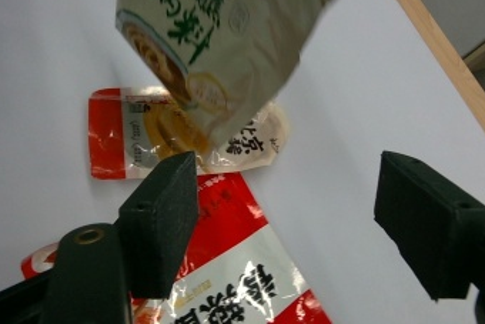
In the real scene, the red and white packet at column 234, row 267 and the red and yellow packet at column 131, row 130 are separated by 12.1 centimetres, point to point.
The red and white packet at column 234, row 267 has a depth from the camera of 21.6 centimetres.
